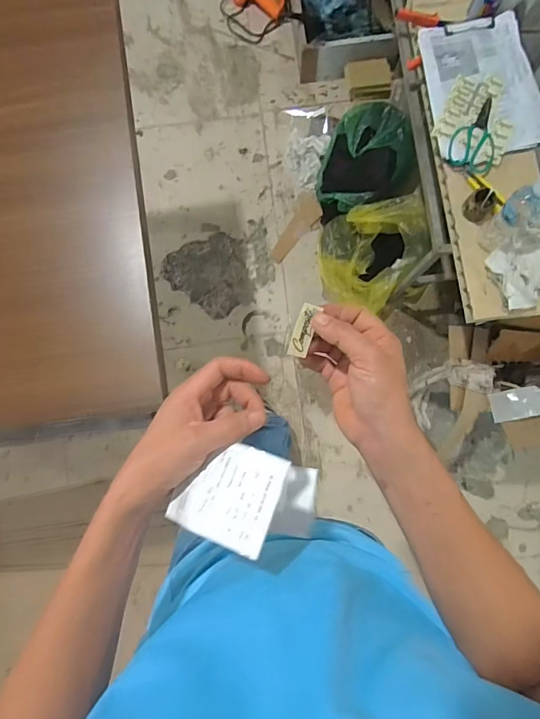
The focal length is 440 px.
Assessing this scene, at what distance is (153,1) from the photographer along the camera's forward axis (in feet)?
5.307

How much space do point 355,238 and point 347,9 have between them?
0.820m

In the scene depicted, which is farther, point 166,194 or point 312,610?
point 166,194

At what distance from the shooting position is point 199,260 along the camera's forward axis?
1.498m

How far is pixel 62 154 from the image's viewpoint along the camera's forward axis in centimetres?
104.0

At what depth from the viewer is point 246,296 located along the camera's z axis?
4.805 feet

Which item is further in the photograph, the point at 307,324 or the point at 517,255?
the point at 517,255

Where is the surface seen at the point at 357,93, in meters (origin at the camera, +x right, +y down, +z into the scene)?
(0.305, -0.929, 1.522)

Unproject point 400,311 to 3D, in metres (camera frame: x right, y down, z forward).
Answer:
(0.431, -0.158, 1.441)

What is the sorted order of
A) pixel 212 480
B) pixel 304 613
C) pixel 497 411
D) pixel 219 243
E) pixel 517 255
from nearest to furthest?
1. pixel 304 613
2. pixel 212 480
3. pixel 517 255
4. pixel 497 411
5. pixel 219 243

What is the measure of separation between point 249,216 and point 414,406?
0.850 m

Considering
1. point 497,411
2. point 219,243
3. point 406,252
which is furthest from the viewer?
point 219,243

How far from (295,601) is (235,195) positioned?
4.667 ft

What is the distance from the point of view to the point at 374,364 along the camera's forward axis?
1.194 feet

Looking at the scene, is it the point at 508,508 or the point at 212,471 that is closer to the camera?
the point at 212,471

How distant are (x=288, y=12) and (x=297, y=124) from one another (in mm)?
430

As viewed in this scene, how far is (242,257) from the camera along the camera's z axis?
1.492 metres

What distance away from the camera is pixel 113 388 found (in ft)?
4.500

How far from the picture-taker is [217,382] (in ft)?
1.329

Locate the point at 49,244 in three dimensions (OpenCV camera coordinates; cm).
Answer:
(-56.8, -29.7, 112.7)

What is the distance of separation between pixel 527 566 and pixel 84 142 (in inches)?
68.14

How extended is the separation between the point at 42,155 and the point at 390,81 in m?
1.147

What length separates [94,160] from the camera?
1083 mm
